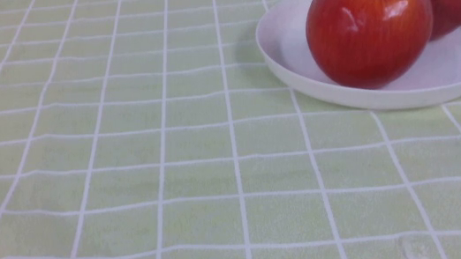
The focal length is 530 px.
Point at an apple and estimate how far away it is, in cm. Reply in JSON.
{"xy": [368, 31], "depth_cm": 33.4}
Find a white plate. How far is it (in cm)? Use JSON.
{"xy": [441, 76], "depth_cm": 37.8}
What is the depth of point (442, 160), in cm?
31.5
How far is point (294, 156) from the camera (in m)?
0.331
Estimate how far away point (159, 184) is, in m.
0.324
